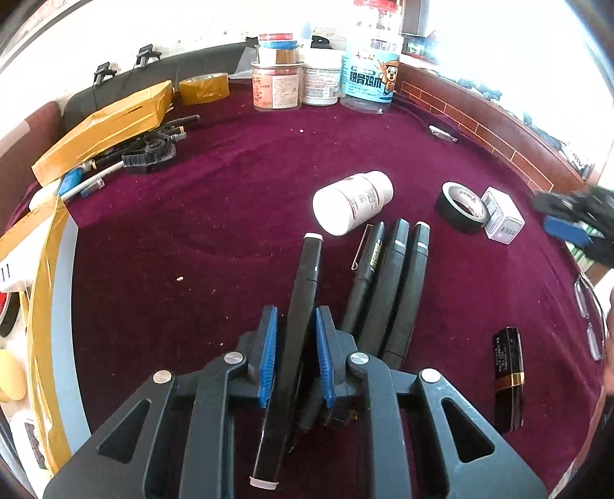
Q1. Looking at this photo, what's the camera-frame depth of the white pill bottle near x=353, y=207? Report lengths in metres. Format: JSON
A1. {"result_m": 0.146}

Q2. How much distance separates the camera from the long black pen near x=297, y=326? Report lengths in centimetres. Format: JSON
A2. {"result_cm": 10.8}

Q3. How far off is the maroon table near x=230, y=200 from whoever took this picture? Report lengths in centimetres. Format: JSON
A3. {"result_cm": 18.6}

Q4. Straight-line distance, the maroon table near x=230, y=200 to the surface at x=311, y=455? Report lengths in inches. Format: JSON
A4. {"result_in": 7.3}

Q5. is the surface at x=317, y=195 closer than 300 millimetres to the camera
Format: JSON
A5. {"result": true}

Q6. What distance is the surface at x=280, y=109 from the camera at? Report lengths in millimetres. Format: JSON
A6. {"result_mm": 322}

